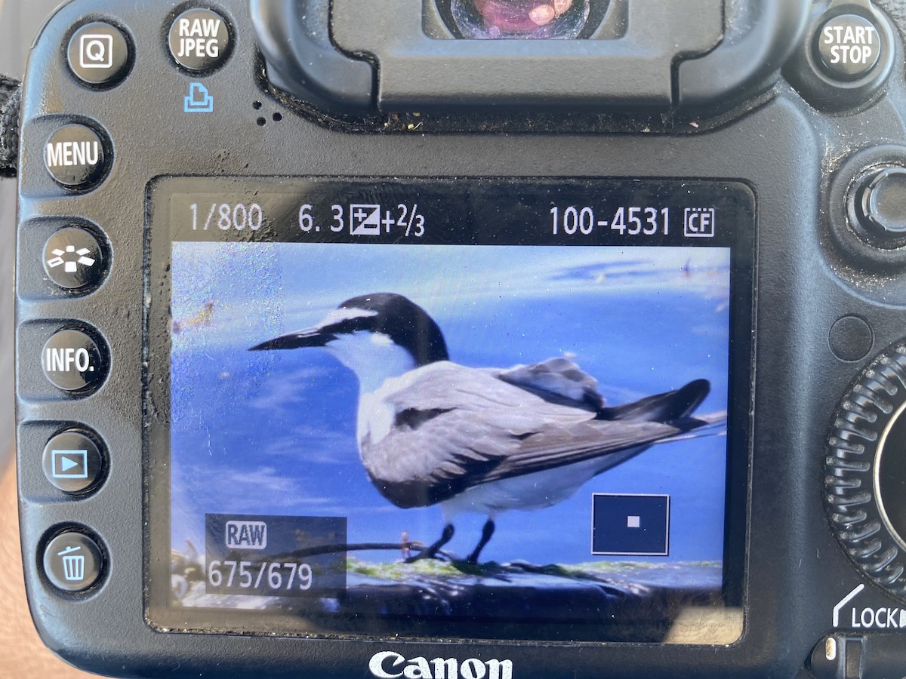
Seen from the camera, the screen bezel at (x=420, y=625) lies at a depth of 13.5 centimetres.
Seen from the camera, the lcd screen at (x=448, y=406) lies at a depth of 13.2 centimetres.
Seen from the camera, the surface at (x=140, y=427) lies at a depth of 13.4 centimetres.
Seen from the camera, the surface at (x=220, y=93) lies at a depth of 13.2 centimetres.
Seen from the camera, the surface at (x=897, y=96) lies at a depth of 13.1 centimetres.
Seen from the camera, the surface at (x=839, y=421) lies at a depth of 13.2 centimetres.
